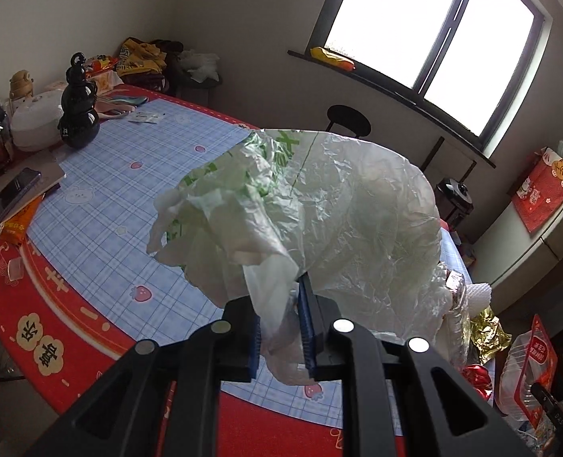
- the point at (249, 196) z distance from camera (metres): 0.102
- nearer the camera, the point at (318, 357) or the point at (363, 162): point at (318, 357)
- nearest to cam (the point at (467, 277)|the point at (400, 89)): point at (467, 277)
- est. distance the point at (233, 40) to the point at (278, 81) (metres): 0.367
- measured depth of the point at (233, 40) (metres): 1.064
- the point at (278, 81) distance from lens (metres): 1.217
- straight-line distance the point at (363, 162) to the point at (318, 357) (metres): 0.111
